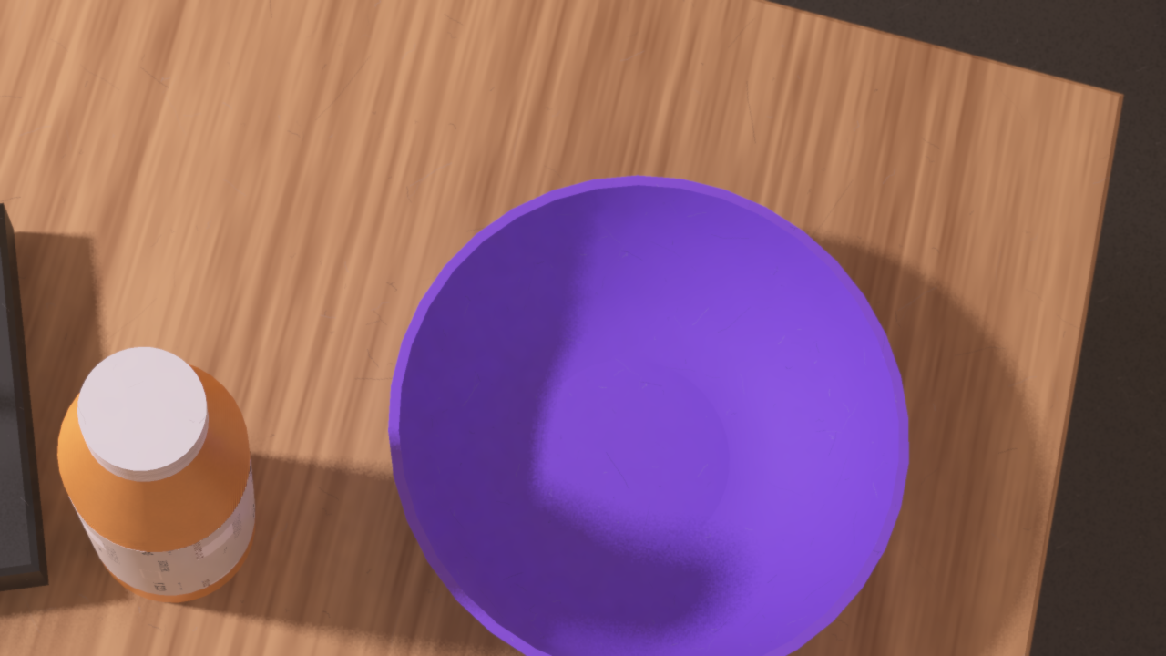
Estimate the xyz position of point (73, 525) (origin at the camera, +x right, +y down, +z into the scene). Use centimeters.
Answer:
(-15.1, 5.9, 67.6)

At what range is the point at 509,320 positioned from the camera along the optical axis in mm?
692

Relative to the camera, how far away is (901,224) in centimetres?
73.4

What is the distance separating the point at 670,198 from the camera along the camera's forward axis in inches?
26.81

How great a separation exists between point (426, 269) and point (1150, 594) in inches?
42.69

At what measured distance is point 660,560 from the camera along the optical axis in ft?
2.27

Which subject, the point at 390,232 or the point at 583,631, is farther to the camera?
the point at 390,232

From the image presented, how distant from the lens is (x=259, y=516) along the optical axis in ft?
2.24

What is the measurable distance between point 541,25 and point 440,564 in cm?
19.3

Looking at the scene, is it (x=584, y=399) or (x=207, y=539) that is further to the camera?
(x=584, y=399)

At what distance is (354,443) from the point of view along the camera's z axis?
2.274 feet

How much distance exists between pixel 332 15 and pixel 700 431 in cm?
17.8

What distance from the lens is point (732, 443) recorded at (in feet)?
2.31

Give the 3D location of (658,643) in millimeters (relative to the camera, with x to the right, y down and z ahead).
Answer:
(22, 92, 666)

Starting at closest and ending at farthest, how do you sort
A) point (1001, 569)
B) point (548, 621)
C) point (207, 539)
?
point (207, 539) → point (548, 621) → point (1001, 569)

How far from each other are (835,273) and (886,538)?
0.08 meters

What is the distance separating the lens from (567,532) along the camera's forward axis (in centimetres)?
69.0

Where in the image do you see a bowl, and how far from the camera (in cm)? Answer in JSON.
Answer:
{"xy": [648, 425], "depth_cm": 70.2}
